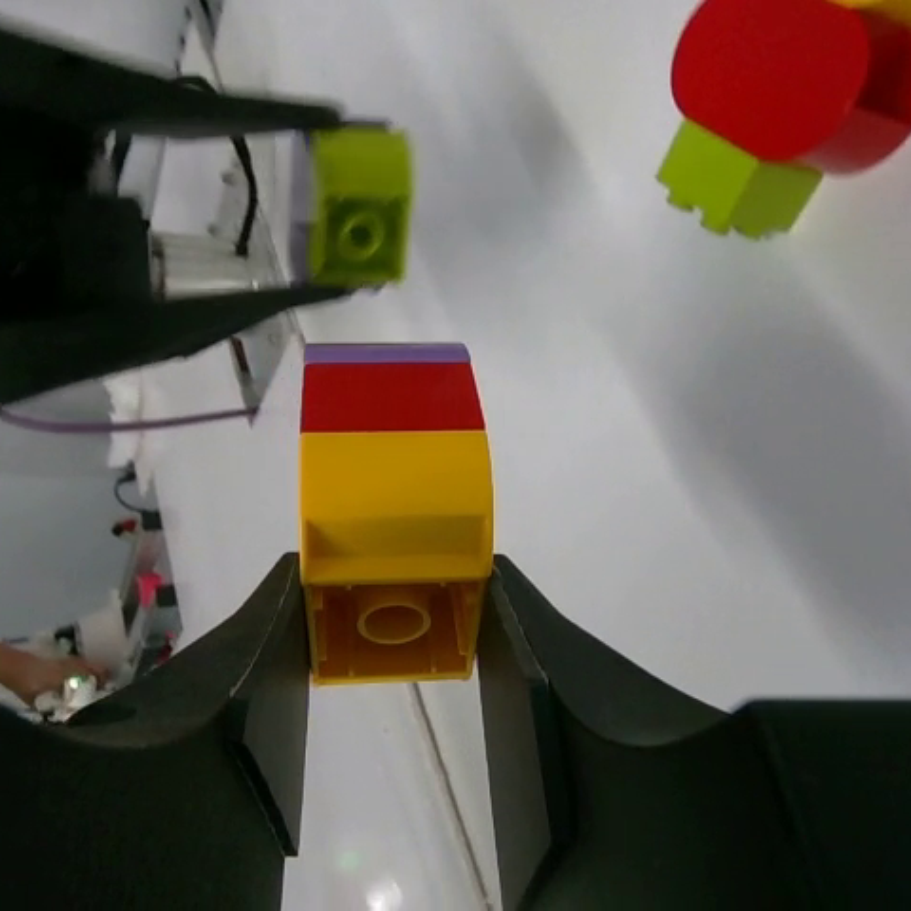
Input: If the lime green lego at [744, 194] were pushed directly toward the centre of the photo, which way would it move in the image, left or right?
Output: left
Input: If you edit the photo so the lime green lego at [744, 194] and the yellow block at [393, 503] trade places, would the yellow block at [393, 503] then be on the left or right of the lime green lego at [744, 194]?
Output: right
Input: If a portrait-mode effect kept the foreground crisp and blurred the background, which of the yellow block at [393, 503] or the lime green lego at [744, 194] would end up blurrier?
Output: the lime green lego
